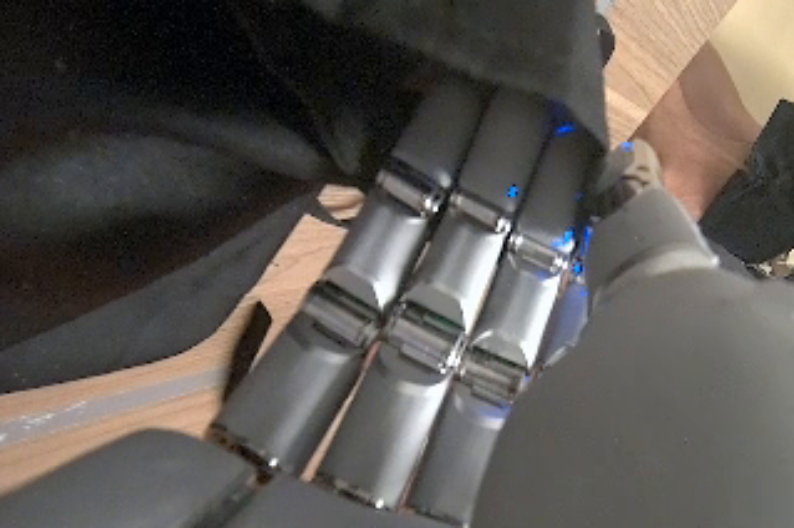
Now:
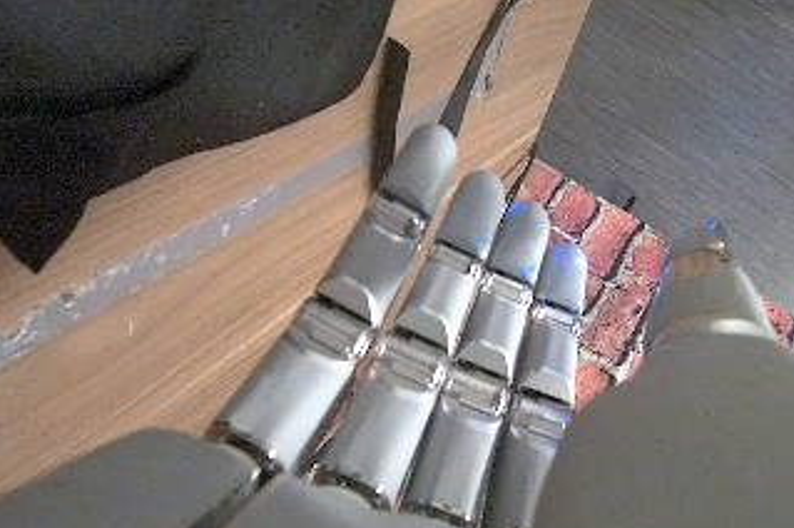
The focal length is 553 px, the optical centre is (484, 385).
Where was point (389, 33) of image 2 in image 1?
[255, 298]
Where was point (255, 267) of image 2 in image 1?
[39, 467]
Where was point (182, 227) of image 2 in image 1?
out of view
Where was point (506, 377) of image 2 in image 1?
moved
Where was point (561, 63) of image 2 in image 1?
hidden
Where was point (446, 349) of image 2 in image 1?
moved
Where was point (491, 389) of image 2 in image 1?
moved
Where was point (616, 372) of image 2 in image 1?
out of view
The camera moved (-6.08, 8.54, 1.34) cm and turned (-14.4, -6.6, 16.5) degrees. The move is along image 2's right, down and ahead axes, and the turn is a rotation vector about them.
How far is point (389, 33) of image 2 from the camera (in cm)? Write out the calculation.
Same point in image 1: (255, 298)
Lens distortion: small, but non-square pixels can throw off triangulation
Estimated depth ≈ 30.0 cm
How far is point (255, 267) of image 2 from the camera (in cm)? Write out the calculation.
Same point in image 1: (39, 467)
Lens distortion: small, but non-square pixels can throw off triangulation
Estimated depth ≈ 31.4 cm
